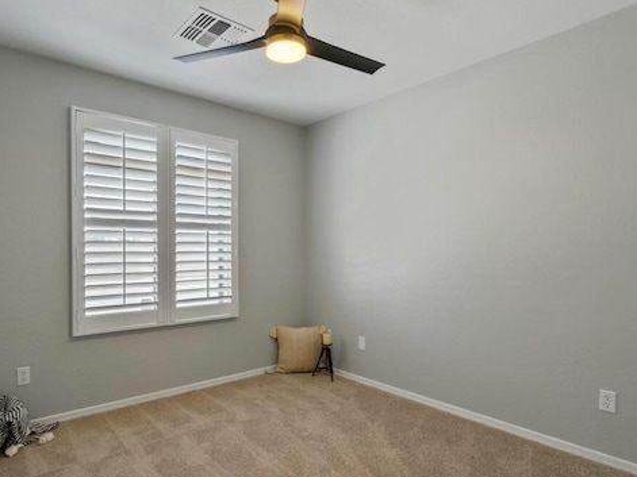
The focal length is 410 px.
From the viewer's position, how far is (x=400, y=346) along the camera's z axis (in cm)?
364

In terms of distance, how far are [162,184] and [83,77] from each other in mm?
956

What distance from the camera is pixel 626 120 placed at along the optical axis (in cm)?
258

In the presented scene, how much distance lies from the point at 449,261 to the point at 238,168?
206 cm

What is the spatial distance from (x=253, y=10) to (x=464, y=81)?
1712 millimetres

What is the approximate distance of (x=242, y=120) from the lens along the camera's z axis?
4.01m

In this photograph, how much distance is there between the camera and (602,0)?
2501 mm

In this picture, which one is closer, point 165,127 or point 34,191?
point 34,191

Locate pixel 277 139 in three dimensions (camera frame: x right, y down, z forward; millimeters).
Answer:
(-436, -1018, 4319)

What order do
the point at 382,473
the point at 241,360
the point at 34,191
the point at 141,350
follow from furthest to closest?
the point at 241,360, the point at 141,350, the point at 34,191, the point at 382,473

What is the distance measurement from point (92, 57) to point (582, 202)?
11.0ft

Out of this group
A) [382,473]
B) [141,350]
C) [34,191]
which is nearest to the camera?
[382,473]

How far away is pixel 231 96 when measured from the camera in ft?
11.9

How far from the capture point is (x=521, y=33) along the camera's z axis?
2804 millimetres

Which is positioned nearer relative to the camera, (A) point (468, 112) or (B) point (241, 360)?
(A) point (468, 112)

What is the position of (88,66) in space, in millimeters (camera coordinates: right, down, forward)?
(-1713, -1275, 2980)

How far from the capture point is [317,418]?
9.92 ft

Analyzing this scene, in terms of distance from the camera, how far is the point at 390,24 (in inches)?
103

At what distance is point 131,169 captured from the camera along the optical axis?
3144 millimetres

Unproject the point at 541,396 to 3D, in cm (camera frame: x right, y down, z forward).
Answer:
(144, 104, 282)

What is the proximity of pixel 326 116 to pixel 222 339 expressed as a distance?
8.01ft

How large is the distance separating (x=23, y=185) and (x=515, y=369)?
361 centimetres

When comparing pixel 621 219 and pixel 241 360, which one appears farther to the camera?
pixel 241 360
